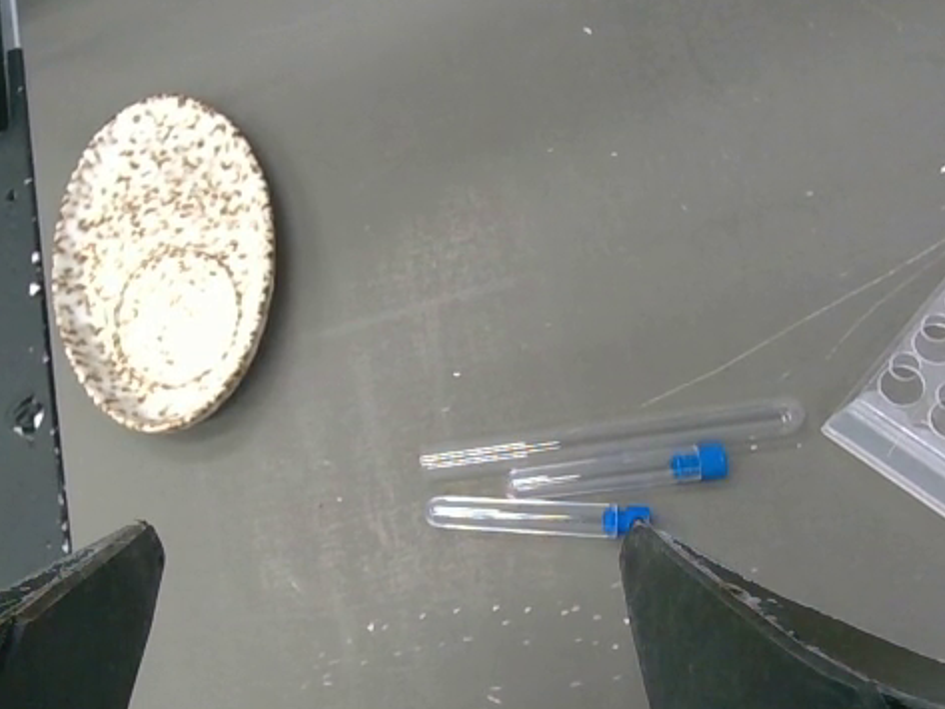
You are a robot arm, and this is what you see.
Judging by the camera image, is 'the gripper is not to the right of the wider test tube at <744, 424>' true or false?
True.

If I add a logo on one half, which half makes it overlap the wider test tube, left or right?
Right.

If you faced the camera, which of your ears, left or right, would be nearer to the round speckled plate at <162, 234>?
Right.

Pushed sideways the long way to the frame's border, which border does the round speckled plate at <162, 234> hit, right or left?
Right.

